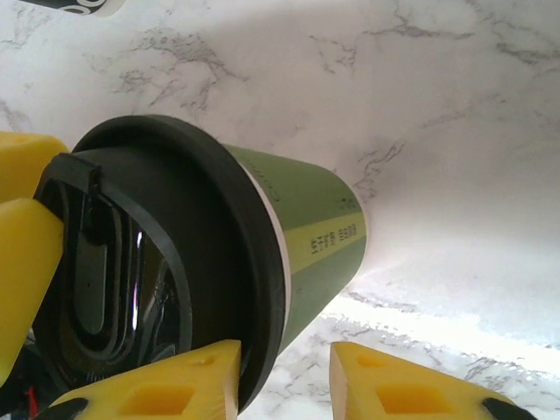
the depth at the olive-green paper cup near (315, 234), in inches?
4.7 in

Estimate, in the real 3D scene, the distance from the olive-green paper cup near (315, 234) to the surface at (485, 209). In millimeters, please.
85 mm

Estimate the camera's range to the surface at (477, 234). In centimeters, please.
16.4 cm

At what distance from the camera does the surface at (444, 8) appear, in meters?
0.162 m

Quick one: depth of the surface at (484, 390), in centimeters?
6.7 cm

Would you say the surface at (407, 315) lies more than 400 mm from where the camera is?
no

